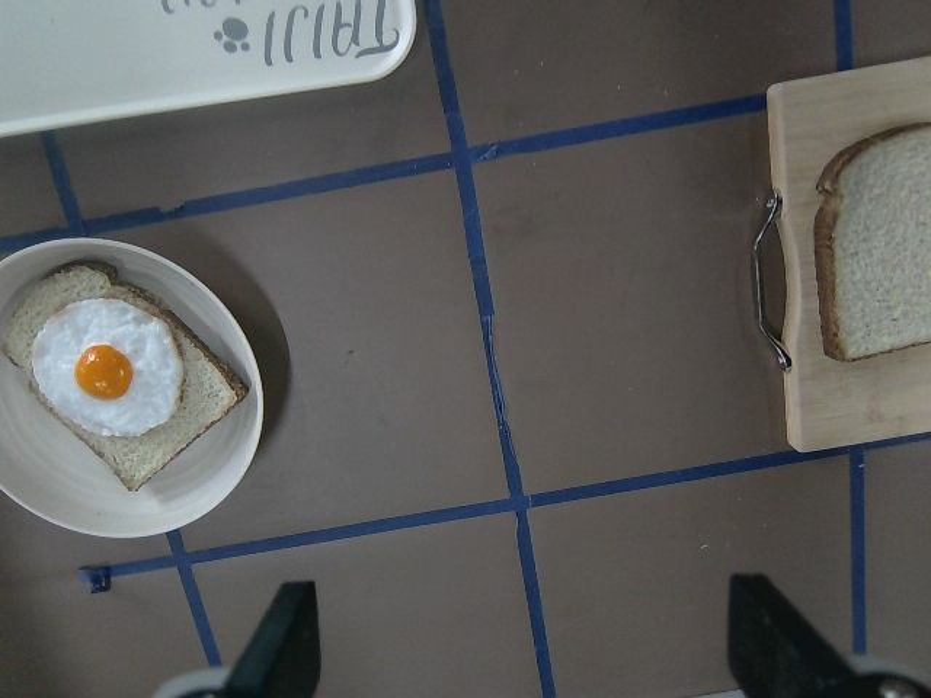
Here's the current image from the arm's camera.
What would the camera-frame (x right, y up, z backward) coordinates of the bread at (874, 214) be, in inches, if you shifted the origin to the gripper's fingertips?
(9.1, 5.5, -9.6)
